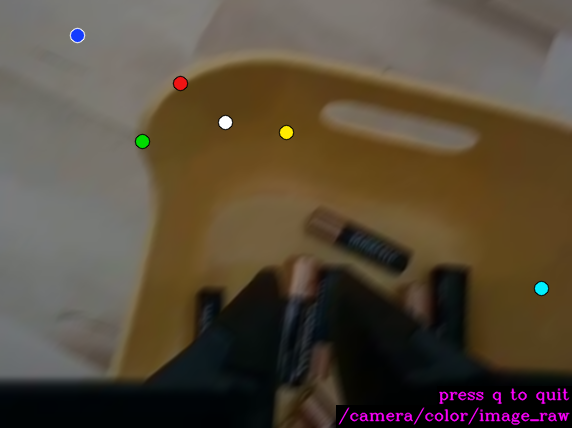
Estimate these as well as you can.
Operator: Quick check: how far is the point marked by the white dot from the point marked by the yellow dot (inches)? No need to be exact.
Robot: Roughly 1 in.
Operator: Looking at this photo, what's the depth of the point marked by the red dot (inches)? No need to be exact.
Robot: Roughly 4 in.
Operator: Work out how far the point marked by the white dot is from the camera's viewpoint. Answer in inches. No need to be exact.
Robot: Roughly 6 in.
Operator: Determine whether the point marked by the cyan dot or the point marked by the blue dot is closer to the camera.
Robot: The point marked by the cyan dot.
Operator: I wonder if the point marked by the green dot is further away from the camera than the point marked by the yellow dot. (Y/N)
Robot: N.
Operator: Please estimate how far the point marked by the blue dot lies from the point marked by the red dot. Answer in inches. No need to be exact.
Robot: Roughly 5 in.
